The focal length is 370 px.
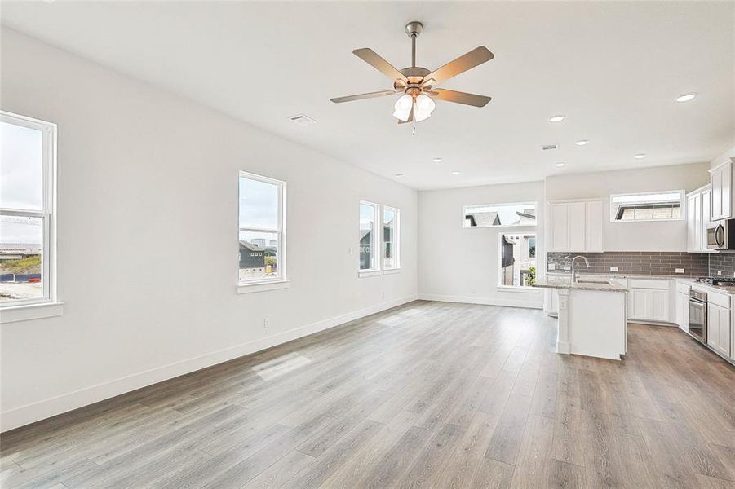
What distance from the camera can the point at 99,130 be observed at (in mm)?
3227

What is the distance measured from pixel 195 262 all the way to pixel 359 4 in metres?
3.01

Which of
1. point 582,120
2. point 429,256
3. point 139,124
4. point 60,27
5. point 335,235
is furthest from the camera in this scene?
point 429,256

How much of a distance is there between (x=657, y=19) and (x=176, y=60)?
358cm

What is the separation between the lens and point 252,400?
329 cm

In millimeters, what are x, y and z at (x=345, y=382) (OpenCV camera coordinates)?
(-222, 1392, 3742)

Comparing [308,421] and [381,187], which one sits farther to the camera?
[381,187]

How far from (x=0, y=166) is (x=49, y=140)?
0.39 metres

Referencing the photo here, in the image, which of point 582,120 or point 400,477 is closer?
point 400,477

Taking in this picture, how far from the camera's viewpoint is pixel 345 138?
522 cm

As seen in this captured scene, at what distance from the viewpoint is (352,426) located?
2.83m

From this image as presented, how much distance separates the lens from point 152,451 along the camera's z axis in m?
2.47

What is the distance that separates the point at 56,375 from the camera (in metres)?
2.94

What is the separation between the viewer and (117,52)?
9.86 ft

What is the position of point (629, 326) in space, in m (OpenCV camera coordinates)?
(4.70, 1.47, 6.66)

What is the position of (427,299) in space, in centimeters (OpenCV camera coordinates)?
(153, 139, 939)

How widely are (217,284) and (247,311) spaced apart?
58 centimetres

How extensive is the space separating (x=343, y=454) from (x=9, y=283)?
2.76 metres

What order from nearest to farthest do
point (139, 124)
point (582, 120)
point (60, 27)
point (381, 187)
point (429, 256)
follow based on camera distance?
1. point (60, 27)
2. point (139, 124)
3. point (582, 120)
4. point (381, 187)
5. point (429, 256)

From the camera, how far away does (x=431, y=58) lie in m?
2.99

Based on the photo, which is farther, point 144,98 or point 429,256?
point 429,256

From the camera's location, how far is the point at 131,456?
2400 millimetres

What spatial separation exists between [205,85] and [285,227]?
7.11ft
